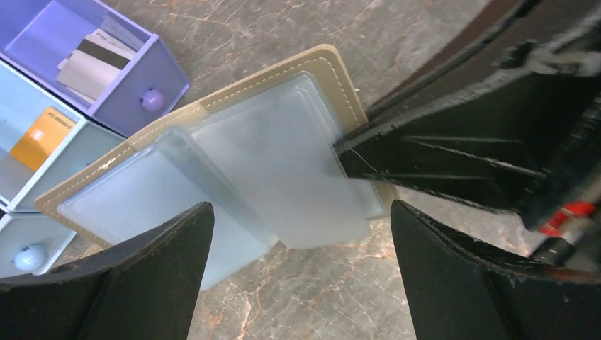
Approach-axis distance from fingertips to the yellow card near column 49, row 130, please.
122 millimeters.
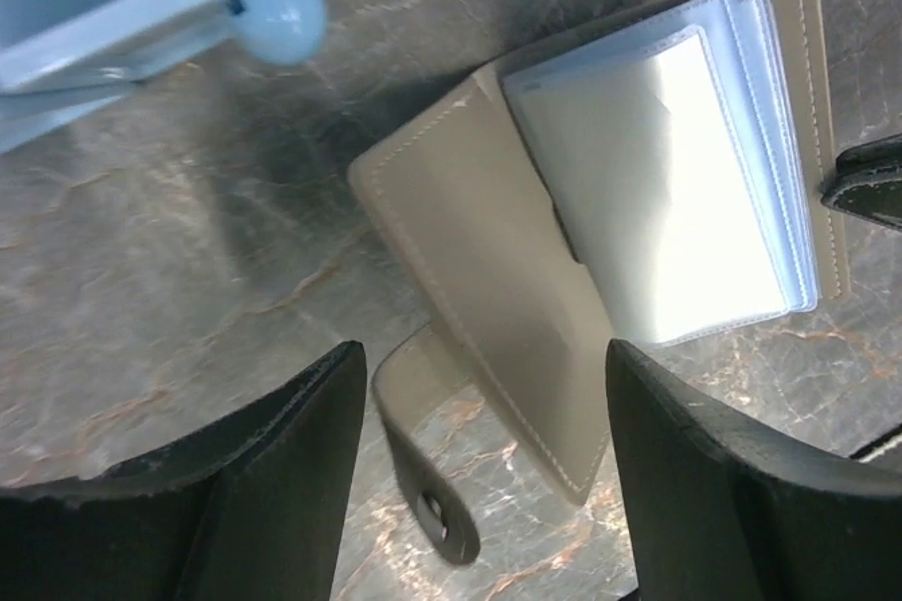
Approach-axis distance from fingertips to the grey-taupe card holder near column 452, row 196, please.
20 millimeters.
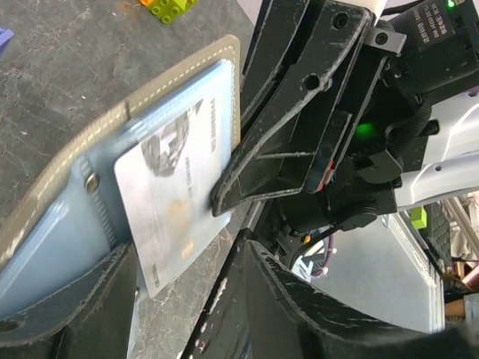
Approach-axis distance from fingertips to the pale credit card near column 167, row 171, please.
17 millimeters.
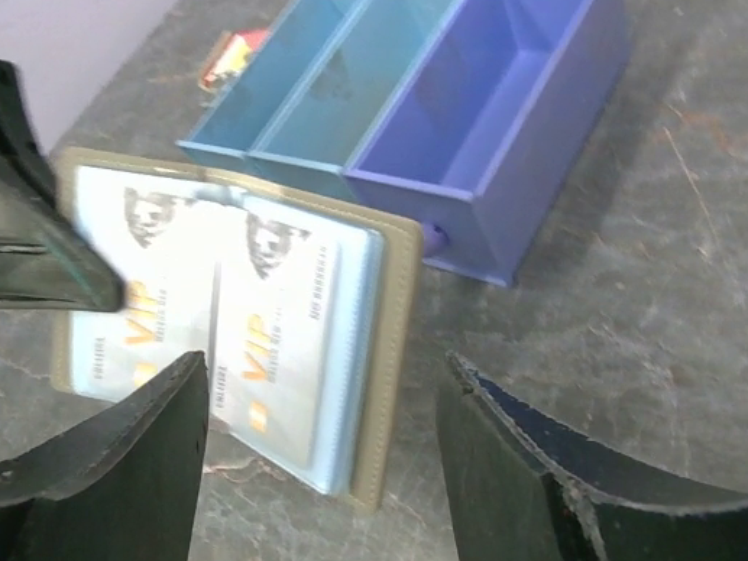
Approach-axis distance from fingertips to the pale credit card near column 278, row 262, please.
60 millimeters.
